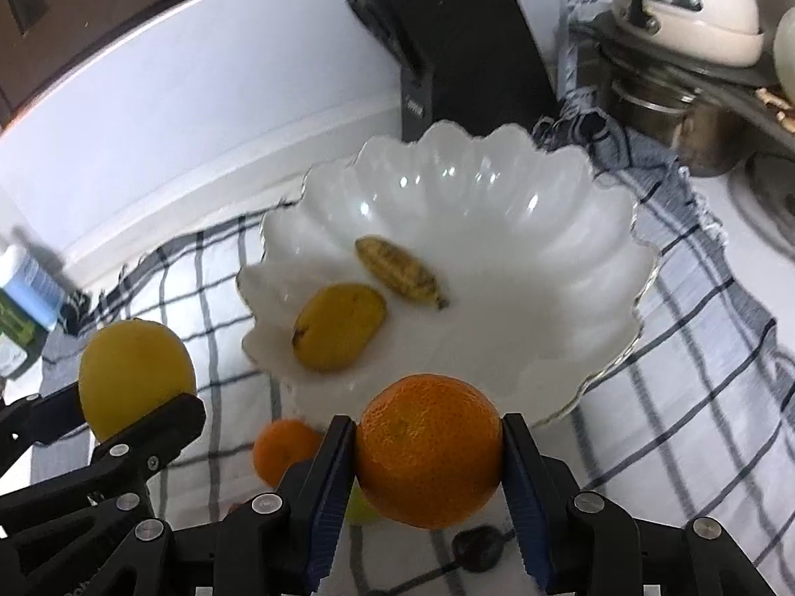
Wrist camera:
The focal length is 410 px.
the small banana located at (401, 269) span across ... 3.1 cm
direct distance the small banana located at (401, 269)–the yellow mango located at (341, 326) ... 6.4 cm
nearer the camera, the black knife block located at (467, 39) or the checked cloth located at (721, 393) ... The checked cloth
